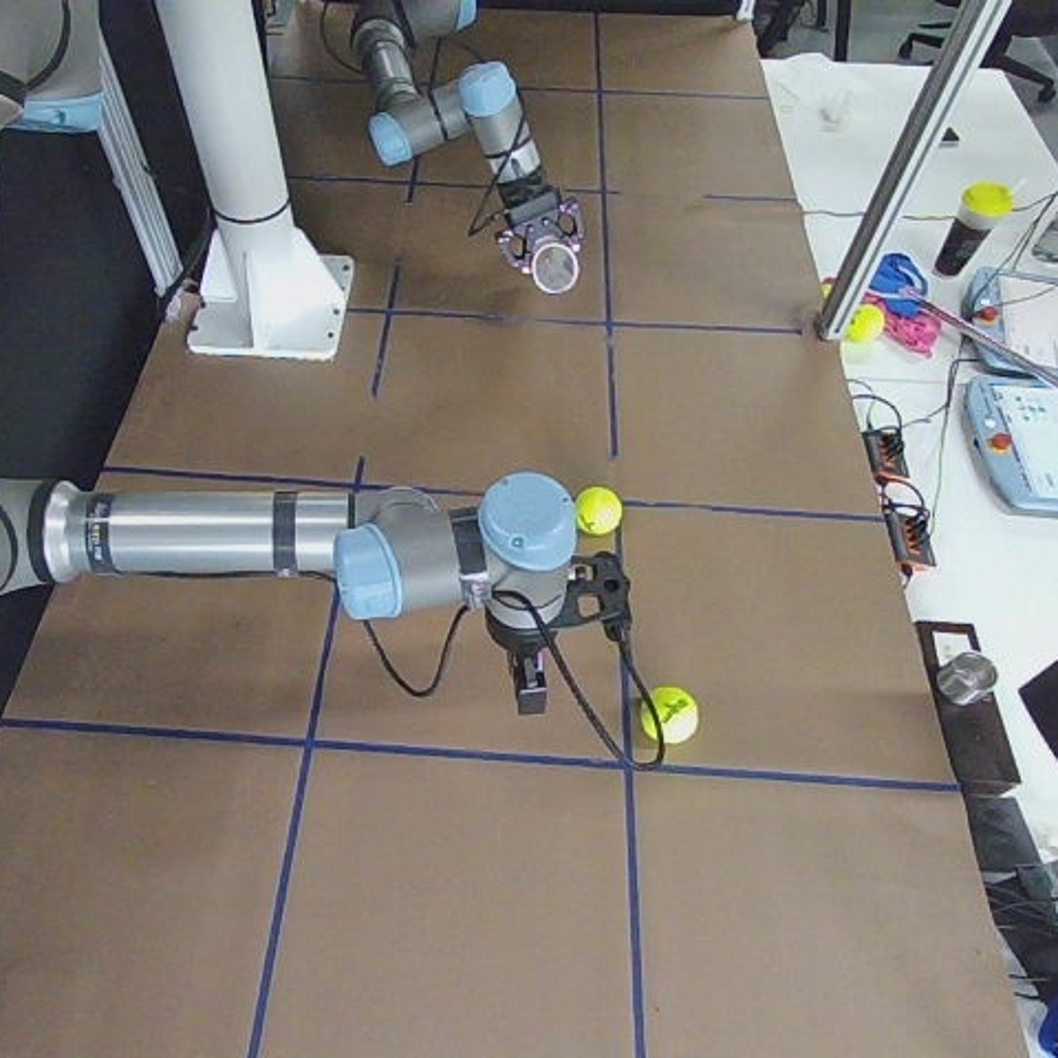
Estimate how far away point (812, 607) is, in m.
1.13
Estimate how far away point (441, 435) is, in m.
1.31
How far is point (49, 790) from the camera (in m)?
0.99
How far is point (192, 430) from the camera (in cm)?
131.8
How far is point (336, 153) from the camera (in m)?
1.77
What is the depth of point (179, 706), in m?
1.05
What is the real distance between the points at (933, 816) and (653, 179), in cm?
131.2
